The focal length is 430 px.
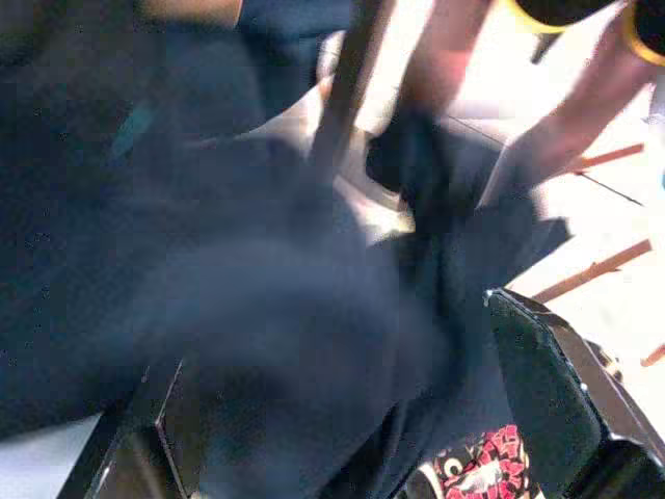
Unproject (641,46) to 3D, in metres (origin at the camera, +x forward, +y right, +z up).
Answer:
(0.594, 0.434, 0.287)

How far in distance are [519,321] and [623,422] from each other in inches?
1.23

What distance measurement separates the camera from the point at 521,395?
92mm

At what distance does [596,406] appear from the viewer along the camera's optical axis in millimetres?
69

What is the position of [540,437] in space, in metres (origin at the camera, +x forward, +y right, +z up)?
(0.084, 0.041, -0.038)

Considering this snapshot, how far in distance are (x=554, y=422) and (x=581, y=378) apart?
0.46 inches

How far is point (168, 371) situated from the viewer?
0.081 meters

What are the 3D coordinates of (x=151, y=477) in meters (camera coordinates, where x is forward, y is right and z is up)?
(0.075, -0.033, -0.041)

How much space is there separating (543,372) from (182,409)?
0.230 feet

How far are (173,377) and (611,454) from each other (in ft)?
0.250

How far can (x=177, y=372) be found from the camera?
0.267ft

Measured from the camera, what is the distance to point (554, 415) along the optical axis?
0.079m

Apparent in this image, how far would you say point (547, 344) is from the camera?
3.29 inches

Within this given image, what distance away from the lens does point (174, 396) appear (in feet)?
0.254

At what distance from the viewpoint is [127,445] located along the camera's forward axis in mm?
68

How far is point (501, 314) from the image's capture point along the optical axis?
0.106 meters
